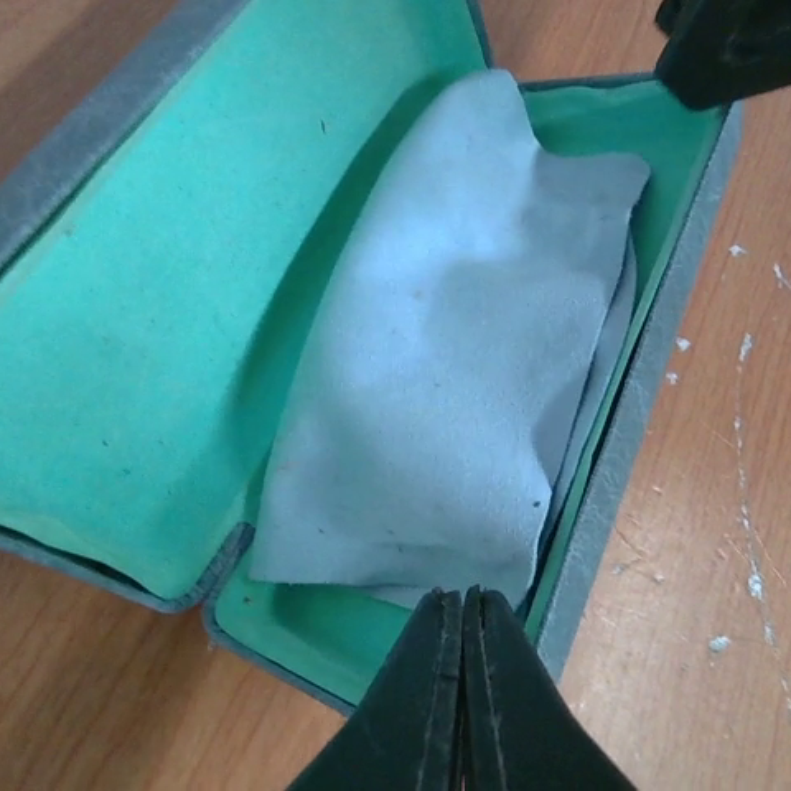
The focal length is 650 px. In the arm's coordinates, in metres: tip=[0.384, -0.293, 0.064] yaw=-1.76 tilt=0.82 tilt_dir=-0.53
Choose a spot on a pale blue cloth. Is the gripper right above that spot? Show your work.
Pale blue cloth: pixel (442, 363)
Where the gripper would land: (461, 633)
Offset right in the picture ≈ 0.002 m
Offset up in the picture ≈ 0.049 m
Picture right, in the arm's axes = (cos(yaw), sin(yaw)) = (cos(-1.76), sin(-1.76)) = (-0.188, -0.982)
Picture up, in the arm's axes = (-sin(yaw), cos(yaw)) = (0.982, -0.188)
Move = offset right × picture right + offset up × picture up = 0.002 × (-0.188, -0.982) + 0.049 × (0.982, -0.188) = (0.048, -0.011) m
New position = tip + move = (0.384, -0.293) + (0.048, -0.011) = (0.432, -0.304) m
Length of the move = √(0.048² + (-0.011)²) = 0.049 m
Lined up (within 0.02 m)? 0.049 ≥ 0.02, so no
